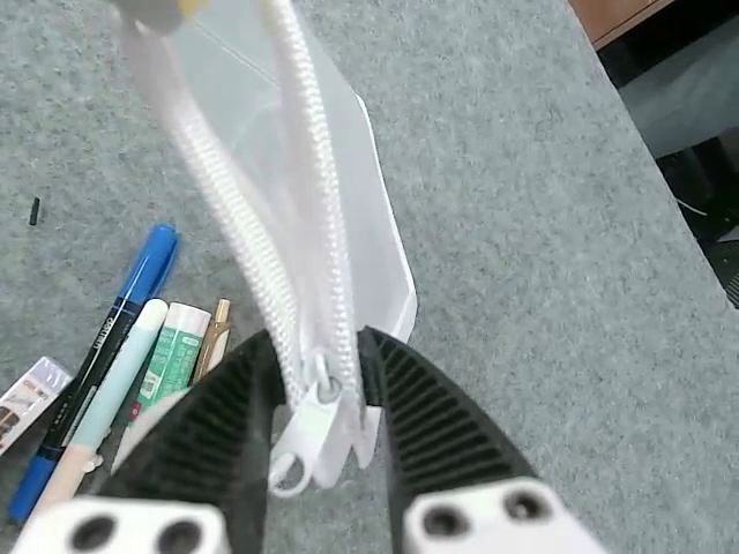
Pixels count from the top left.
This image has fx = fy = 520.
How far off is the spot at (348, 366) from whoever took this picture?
The spot at (348, 366) sits about 115 mm away.
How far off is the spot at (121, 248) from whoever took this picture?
The spot at (121, 248) sits about 247 mm away.
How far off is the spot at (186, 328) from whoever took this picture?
The spot at (186, 328) sits about 240 mm away.
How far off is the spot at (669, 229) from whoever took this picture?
The spot at (669, 229) sits about 404 mm away.
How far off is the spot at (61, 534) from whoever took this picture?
The spot at (61, 534) sits about 68 mm away.
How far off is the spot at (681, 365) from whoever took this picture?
The spot at (681, 365) sits about 390 mm away.
